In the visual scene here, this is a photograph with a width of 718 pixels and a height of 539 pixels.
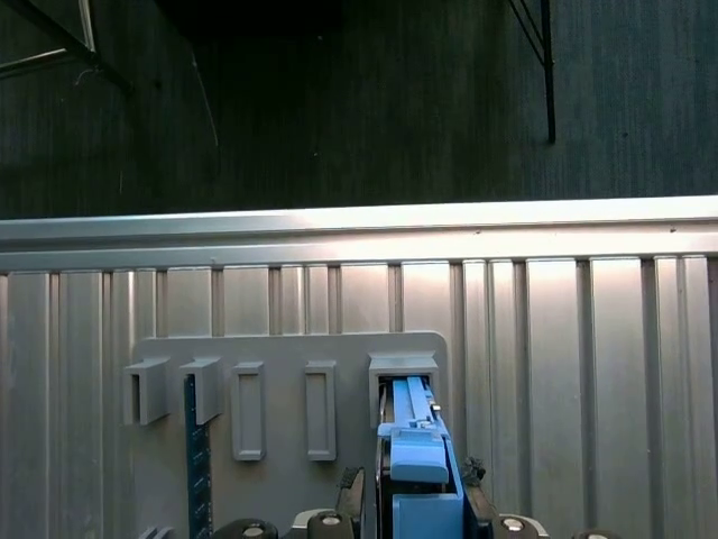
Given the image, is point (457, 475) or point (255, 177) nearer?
point (457, 475)

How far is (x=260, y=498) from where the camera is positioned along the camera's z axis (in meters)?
0.28

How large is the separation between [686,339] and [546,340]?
86 mm

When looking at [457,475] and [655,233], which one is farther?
[655,233]

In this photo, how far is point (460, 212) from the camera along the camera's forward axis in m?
0.28

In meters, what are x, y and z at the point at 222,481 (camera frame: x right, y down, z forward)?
(-0.087, 0.133, 0.283)

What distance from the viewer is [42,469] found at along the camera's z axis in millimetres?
294

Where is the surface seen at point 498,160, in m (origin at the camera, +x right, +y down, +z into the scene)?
(0.326, -0.266, 1.032)

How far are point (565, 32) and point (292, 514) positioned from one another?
116.5 cm

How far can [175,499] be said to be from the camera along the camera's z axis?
0.937 ft

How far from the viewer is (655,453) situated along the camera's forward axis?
27.6 centimetres

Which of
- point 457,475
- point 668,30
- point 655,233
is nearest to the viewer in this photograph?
point 457,475

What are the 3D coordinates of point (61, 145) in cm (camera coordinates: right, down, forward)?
(-76.2, -33.0, 112.4)

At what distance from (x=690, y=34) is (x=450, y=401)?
3.934 ft

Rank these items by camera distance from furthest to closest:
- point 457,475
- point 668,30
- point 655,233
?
point 668,30
point 655,233
point 457,475

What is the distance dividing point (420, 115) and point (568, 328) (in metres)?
0.87

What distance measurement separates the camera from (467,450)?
282 millimetres

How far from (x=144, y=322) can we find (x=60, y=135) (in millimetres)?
1112

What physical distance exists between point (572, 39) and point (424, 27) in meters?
0.35

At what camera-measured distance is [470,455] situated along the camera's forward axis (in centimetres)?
28.2

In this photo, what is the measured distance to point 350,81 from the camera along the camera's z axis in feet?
3.46

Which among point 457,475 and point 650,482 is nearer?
point 457,475

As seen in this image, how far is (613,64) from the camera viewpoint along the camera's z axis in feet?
3.35
